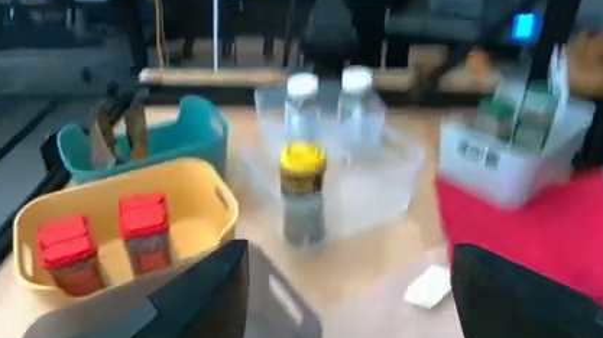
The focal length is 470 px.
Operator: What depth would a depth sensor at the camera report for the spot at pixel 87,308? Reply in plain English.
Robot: It's roughly 38.3 cm from the lens.
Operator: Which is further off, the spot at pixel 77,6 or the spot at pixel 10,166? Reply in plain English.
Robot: The spot at pixel 10,166 sits farther back.
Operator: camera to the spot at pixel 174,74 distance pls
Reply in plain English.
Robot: The depth is 97.3 cm.
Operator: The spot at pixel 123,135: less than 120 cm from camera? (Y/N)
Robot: Y
